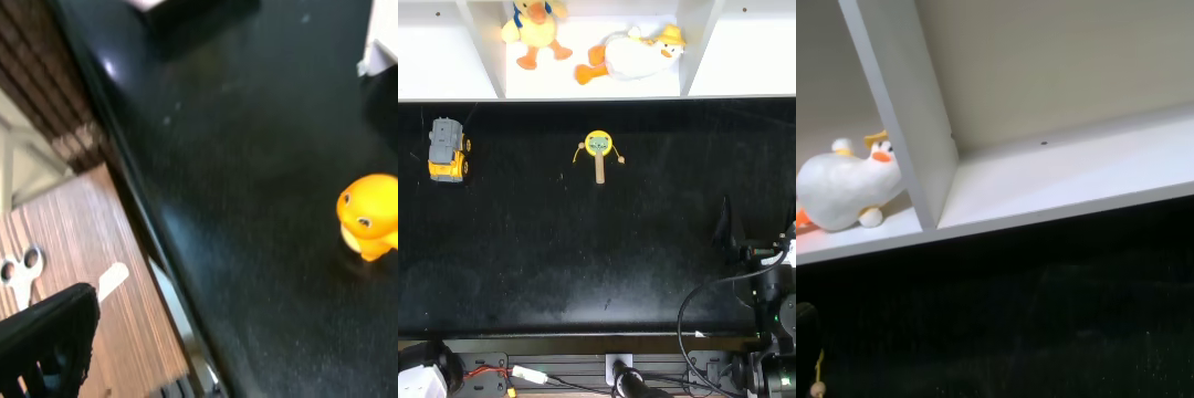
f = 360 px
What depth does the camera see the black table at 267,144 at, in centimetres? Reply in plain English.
Estimated at 52 centimeters.
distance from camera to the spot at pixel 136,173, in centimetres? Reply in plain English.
Somewhere near 55 centimeters.
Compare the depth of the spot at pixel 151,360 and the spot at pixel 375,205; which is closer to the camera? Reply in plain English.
Closer: the spot at pixel 375,205
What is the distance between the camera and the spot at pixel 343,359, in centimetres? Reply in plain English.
It's about 37 centimeters away.
